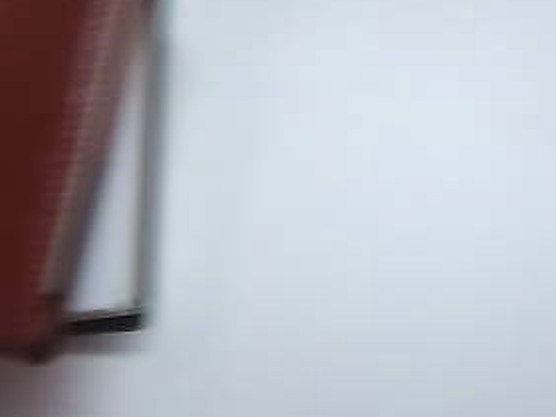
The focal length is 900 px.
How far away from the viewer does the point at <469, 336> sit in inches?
11.2

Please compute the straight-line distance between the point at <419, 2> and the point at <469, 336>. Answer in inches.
4.8

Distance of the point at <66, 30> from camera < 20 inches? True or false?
True

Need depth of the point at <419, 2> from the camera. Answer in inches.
12.9

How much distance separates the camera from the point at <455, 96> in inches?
12.3

